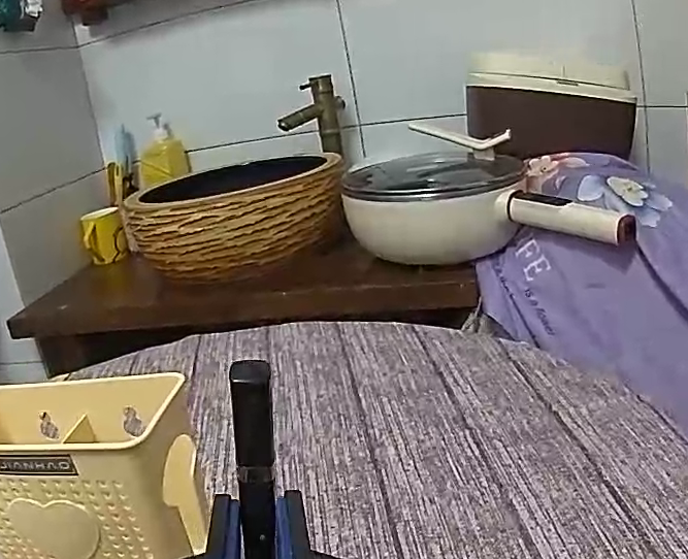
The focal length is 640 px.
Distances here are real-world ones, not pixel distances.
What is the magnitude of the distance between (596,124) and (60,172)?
3.340 feet

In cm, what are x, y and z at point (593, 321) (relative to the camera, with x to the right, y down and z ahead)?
(31.7, 4.6, 76.0)

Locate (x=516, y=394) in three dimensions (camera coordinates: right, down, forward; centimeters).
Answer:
(15.7, 10.0, 55.2)

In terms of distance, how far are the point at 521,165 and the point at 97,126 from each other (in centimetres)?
94.4

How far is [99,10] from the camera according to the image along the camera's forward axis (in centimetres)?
123.2

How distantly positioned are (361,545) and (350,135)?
1.001 meters

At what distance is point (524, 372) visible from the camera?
58.6 centimetres

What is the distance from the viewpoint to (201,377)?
26.35 inches

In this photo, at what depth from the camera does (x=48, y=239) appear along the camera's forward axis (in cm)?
114.9

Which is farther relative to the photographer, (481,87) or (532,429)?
(481,87)

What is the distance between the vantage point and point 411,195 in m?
0.843

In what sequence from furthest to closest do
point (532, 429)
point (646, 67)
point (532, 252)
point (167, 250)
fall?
point (646, 67)
point (167, 250)
point (532, 252)
point (532, 429)

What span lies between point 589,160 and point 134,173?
94.0 centimetres

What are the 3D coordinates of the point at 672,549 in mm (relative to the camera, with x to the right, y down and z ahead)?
(215, 162, 339)

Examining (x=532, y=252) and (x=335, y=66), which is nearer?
(x=532, y=252)

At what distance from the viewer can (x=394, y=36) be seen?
1.197m

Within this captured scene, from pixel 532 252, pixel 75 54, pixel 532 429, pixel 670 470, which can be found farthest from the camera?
pixel 75 54

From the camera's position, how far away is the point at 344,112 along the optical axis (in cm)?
126.5

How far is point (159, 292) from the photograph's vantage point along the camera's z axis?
1.007 metres

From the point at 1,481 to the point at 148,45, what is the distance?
1186mm

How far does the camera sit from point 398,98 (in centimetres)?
124.0

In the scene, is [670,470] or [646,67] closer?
[670,470]

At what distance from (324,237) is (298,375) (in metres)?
0.413
